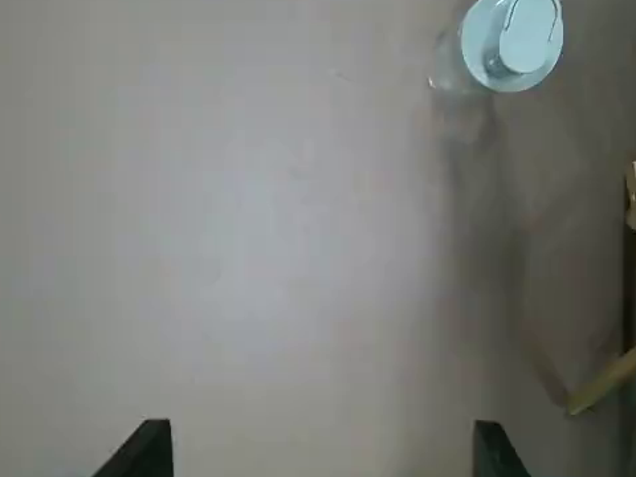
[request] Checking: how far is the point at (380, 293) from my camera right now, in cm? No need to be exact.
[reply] 58 centimetres, roughly.
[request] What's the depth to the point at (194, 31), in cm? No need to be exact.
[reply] The camera is 53 centimetres from the point at (194, 31).
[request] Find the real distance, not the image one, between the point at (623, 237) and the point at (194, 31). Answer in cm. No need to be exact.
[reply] They're about 50 centimetres apart.
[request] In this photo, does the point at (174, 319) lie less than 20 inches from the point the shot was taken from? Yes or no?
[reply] No
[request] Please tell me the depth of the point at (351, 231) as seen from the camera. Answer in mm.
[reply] Roughly 563 millimetres.
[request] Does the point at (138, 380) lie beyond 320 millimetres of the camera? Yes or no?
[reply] Yes
